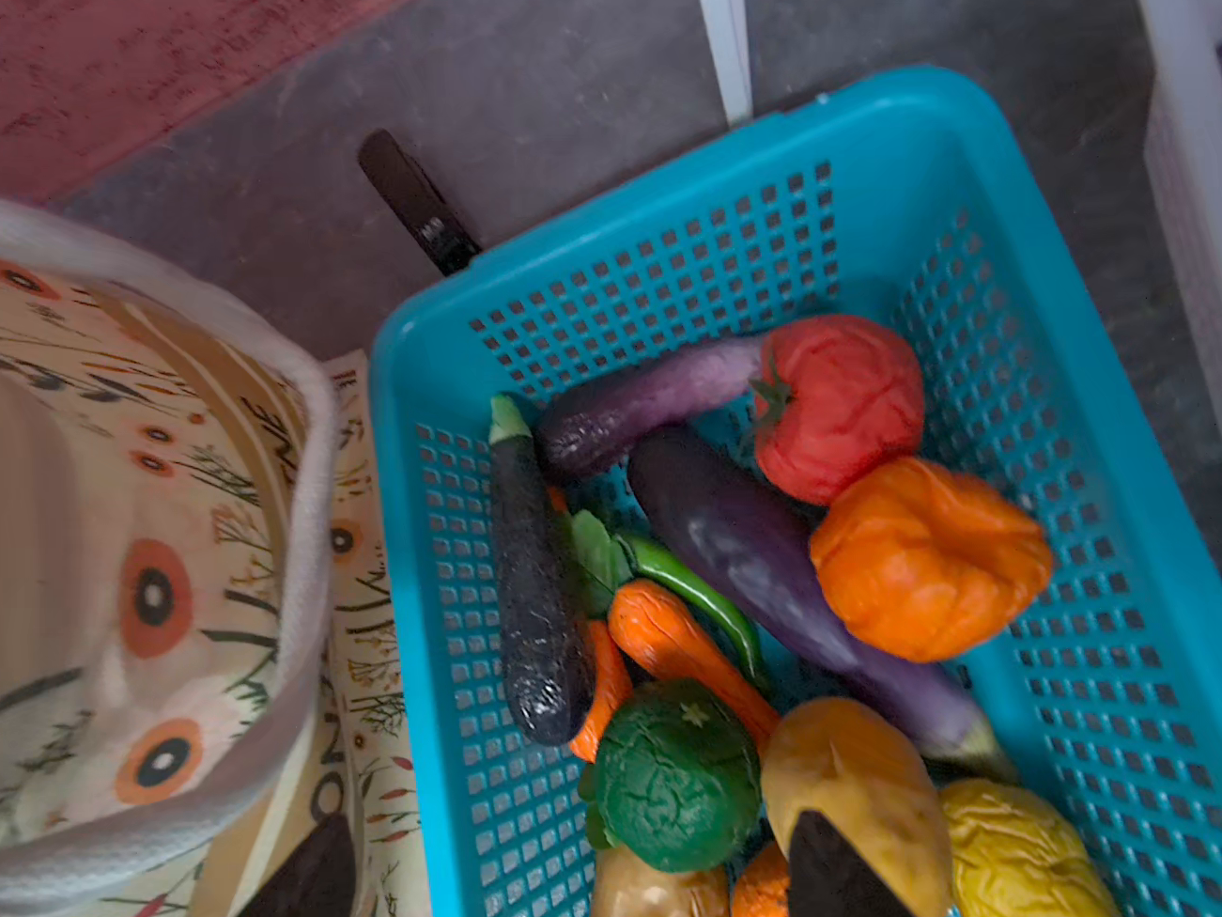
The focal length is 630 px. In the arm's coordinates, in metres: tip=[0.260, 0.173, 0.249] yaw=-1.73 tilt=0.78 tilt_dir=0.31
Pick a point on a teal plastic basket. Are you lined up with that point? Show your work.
Teal plastic basket: at (1117, 690)
Where the gripper would land, going straight down: (742, 718)
Gap right in the image ≈ 0.121 m
Gap up in the image ≈ 0.014 m
Image right, in the arm's axes = (cos(yaw), sin(yaw)) = (cos(-1.73), sin(-1.73)) = (-0.159, -0.987)
Image up, in the arm's axes = (-sin(yaw), cos(yaw)) = (0.987, -0.159)
Move = gap right × image right + gap up × image up = 0.121 × (-0.159, -0.987) + 0.014 × (0.987, -0.159) = (-0.005, -0.122) m
Target = tip + move = (0.260, 0.173) + (-0.005, -0.122) = (0.255, 0.051) m
Distance to move = √((-0.005)² + (-0.122)²) = 0.122 m
Lined up (within 0.02 m)? 0.122 ≥ 0.02, so no
